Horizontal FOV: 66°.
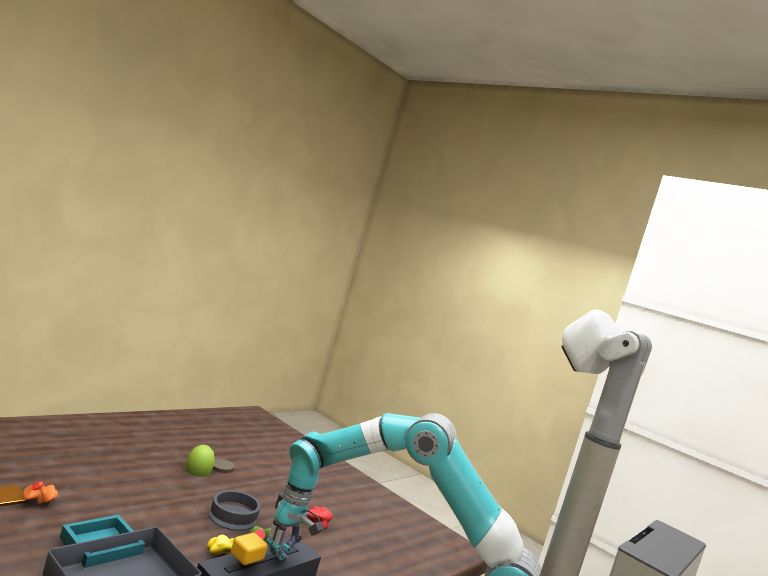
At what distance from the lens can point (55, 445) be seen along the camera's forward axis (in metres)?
1.564

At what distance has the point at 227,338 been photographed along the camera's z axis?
421.7 centimetres

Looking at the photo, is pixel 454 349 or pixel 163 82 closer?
pixel 163 82

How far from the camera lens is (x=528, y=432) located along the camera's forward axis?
389.1 centimetres

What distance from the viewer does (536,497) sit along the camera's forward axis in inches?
149.82

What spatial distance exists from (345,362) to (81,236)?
2334mm

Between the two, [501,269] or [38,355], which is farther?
[501,269]

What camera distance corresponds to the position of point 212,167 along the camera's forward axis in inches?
148.44

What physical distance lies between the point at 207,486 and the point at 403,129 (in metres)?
3.814

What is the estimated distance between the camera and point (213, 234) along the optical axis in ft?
12.815

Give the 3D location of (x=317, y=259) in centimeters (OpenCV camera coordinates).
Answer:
(-52.5, -22.5, 466.8)

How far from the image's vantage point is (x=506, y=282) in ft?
13.517

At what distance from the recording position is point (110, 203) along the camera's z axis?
3.353 m

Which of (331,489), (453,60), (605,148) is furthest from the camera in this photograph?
(453,60)

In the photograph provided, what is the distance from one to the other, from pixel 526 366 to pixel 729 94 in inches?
78.65

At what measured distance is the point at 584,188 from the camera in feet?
12.645

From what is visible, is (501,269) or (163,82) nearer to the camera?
(163,82)

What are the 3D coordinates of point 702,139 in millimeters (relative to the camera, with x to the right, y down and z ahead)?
(1857, -866, 3450)

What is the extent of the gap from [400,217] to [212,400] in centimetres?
200.9

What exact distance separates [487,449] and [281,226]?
7.042ft

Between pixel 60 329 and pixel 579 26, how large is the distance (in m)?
3.252

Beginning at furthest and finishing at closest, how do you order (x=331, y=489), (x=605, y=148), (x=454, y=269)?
(x=454, y=269) > (x=605, y=148) > (x=331, y=489)

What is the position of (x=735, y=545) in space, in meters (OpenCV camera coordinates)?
(1.285, 0.941, 2.163)
